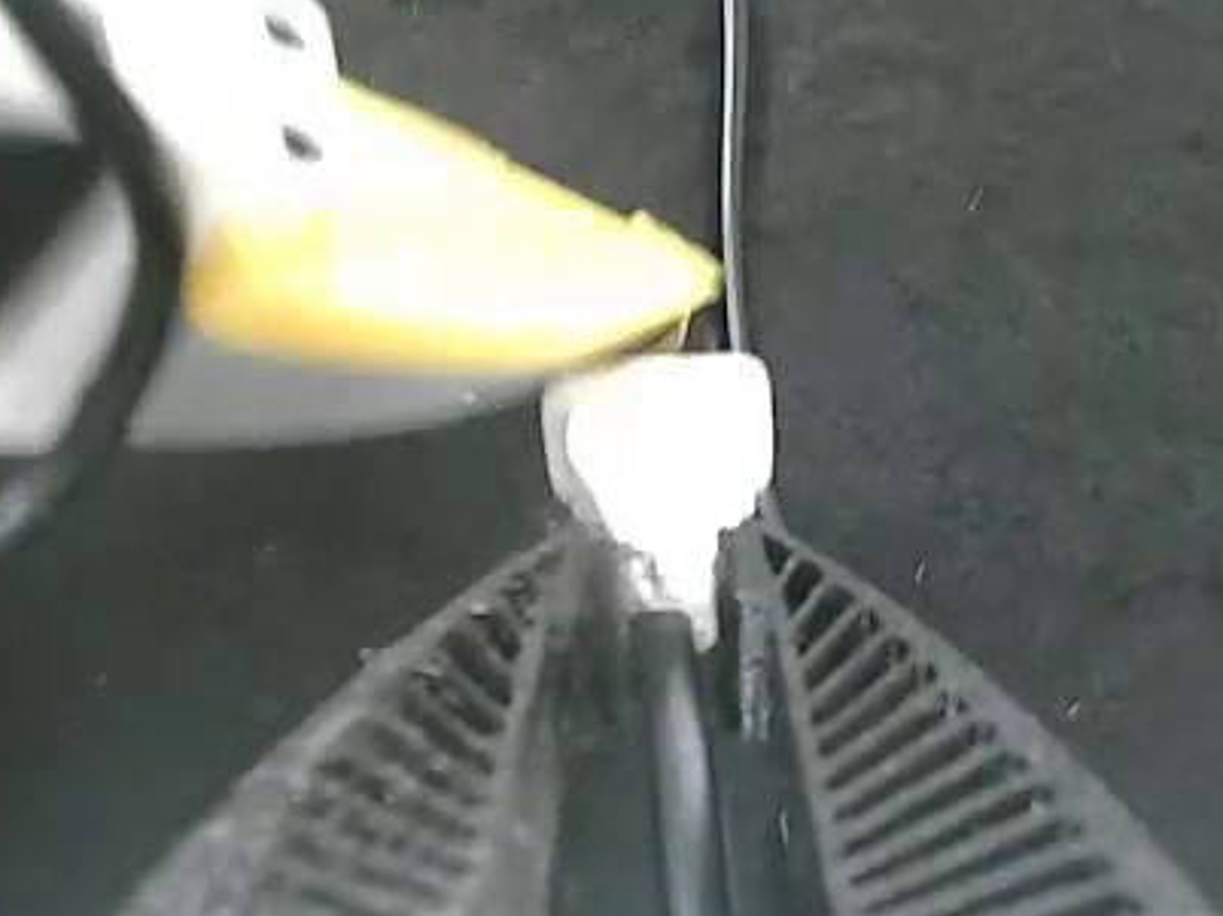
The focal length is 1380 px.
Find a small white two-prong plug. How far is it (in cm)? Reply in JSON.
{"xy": [664, 448], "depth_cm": 13.2}
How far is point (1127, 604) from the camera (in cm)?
23.0
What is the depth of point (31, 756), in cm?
19.1
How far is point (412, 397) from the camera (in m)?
0.125
